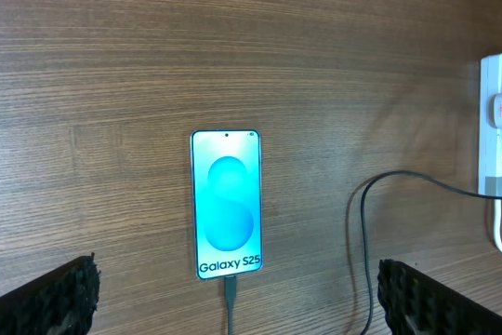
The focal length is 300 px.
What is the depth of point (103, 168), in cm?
26.4
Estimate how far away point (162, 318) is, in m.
0.29
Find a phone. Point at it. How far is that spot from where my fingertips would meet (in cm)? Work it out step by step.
Where the fingertips would meet: pixel (241, 275), depth ≈ 9.5 cm
Phone: pixel (226, 154), depth ≈ 29.5 cm
Forward = object depth − fingertip depth = 29.5 − 9.5 = 20.0 cm
Right of the fingertips ≈ -1.6 cm
Down from the fingertips ≈ -4.7 cm
Straight-line distance = √(forward² + right² + down²) = √(20.0² + (-1.6)² + (-4.7)²) = 20.6 cm
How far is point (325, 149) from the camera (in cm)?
34.7
